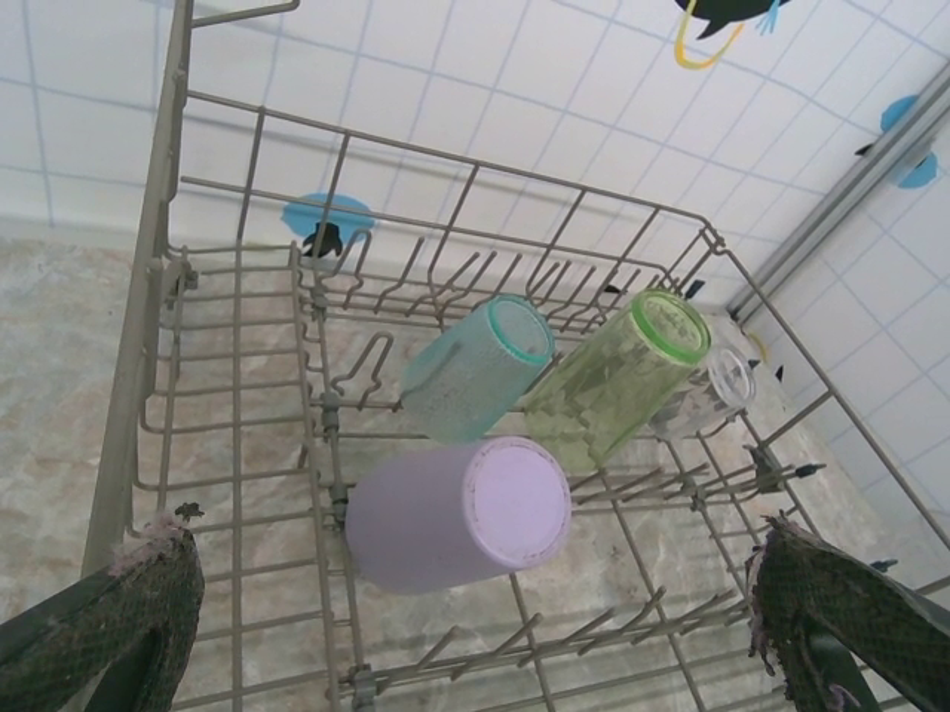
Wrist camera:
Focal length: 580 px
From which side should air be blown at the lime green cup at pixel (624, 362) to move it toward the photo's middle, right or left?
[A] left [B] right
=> [B] right
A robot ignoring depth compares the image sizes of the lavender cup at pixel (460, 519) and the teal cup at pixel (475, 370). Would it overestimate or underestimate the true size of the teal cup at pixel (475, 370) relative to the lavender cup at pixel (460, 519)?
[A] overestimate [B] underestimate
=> [B] underestimate
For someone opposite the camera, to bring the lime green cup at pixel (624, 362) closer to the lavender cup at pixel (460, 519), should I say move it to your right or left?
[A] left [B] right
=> [B] right
